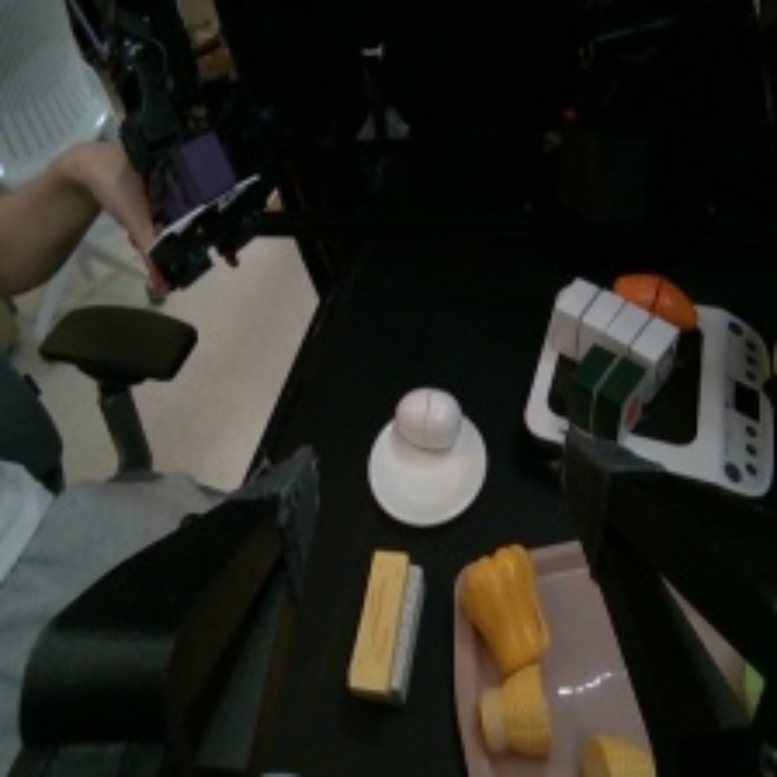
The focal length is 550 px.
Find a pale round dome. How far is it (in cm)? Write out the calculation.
Location: (421, 421)
Edge pixels: (396, 411), (460, 427)
Size in pixels = √((460 - 396)² + (427 - 411)²) = 66 px
Actual size ≈ 5.4 cm
Distance from the camera = focal length · actual size / size in pixels = 550 · 5.4 / 66 = 45.0 cm
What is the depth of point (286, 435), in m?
0.50
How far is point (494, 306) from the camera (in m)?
0.57
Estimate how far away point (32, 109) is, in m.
1.50
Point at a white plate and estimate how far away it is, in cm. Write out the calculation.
Location: (421, 483)
Edge pixels: (369, 477), (483, 471)
Size in pixels = √((483 - 369)² + (477 - 471)²) = 114 px
Actual size ≈ 9.4 cm
Distance from the camera = focal length · actual size / size in pixels = 550 · 9.4 / 114 = 45.4 cm
